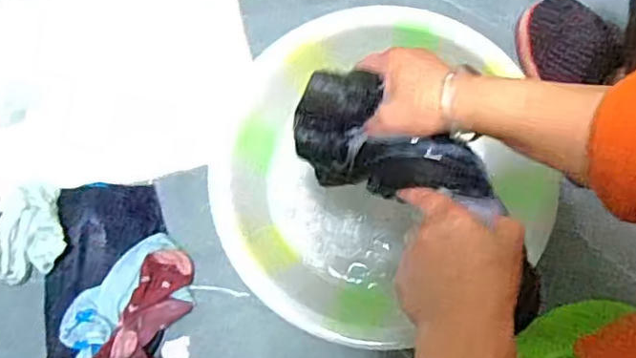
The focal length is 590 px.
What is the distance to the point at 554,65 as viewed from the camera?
68.1cm

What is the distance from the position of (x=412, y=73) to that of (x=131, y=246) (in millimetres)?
427

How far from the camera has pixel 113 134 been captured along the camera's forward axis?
0.920m

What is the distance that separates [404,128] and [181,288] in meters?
0.370

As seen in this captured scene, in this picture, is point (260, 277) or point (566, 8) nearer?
point (260, 277)

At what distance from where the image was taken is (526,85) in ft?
1.311

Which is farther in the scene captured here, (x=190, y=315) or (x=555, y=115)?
(x=190, y=315)

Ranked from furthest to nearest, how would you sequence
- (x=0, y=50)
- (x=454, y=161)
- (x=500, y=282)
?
(x=0, y=50), (x=454, y=161), (x=500, y=282)

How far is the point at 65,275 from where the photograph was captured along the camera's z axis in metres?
0.707

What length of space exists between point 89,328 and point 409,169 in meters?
0.422

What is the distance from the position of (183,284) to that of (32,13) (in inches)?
21.15

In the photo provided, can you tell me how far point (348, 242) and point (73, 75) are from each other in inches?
21.18

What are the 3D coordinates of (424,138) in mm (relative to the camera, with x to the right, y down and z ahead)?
(84, -31, 453)

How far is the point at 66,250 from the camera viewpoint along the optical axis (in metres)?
0.714

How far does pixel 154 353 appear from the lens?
67.4 cm

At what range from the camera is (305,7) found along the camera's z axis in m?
0.765

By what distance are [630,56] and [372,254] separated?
352 mm

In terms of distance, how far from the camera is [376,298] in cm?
67.6

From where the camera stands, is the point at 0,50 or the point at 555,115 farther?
the point at 0,50

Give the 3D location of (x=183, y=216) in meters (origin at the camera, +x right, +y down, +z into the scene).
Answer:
(-0.157, 0.044, 0.725)

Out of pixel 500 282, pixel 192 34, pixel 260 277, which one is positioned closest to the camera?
pixel 500 282

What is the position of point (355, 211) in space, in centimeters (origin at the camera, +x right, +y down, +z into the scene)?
(4.7, 3.8, 69.9)

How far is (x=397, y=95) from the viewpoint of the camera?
0.455 meters
